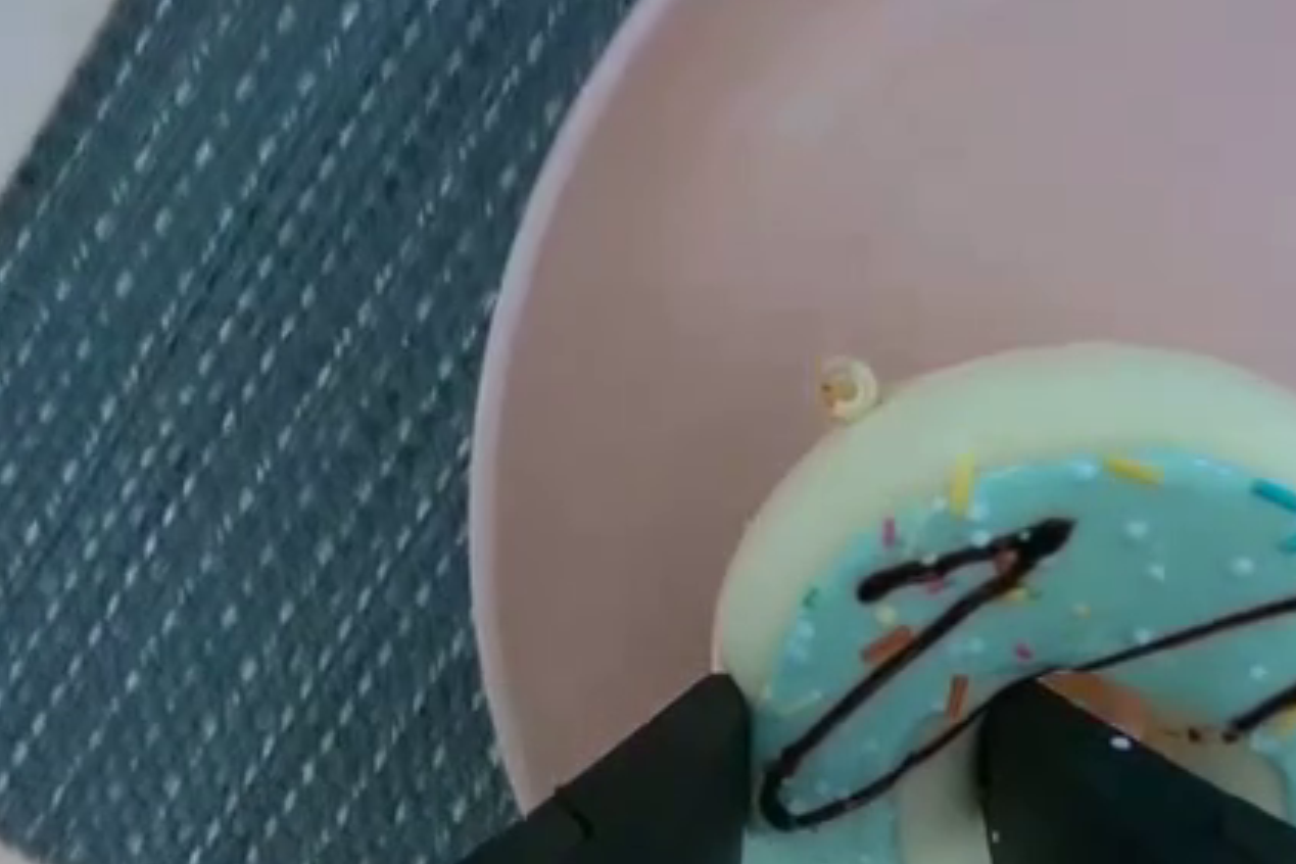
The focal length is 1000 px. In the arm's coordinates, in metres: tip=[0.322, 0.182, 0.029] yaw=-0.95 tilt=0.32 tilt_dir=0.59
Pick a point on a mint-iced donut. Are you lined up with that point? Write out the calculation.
Mint-iced donut: pixel (1095, 510)
Where the gripper would land: (871, 722)
Offset right in the picture ≈ 0.018 m
Offset up in the picture ≈ 0.023 m
Picture right, in the arm's axes = (cos(yaw), sin(yaw)) = (cos(-0.95), sin(-0.95)) = (0.582, -0.813)
Picture up, in the arm's axes = (-sin(yaw), cos(yaw)) = (0.813, 0.582)
Move = offset right * picture right + offset up * picture up = 0.018 * (0.582, -0.813) + 0.023 * (0.813, 0.582) = (0.029, -0.001) m
Goal = tip + move = (0.322, 0.182) + (0.029, -0.001) = (0.351, 0.181) m
Distance to move = sqrt(0.029^2 + (-0.001)^2) = 0.029 m
Lined up (within 0.02 m)? 0.029 >= 0.02, so no
